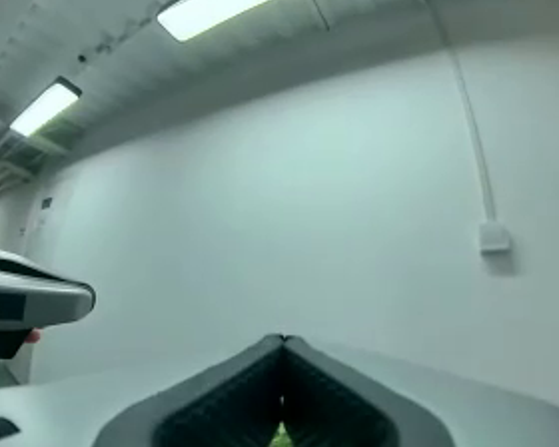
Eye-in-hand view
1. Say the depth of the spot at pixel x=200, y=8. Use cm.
Approx. 95.7 cm.
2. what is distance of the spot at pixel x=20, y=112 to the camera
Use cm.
Approx. 165.3 cm.
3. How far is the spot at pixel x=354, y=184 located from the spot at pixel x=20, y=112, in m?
Approx. 2.260 m.
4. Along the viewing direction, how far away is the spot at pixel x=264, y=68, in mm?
Approx. 1459 mm.
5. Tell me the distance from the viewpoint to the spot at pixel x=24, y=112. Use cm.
Approx. 162.8 cm.
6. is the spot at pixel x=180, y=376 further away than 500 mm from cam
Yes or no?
Yes.
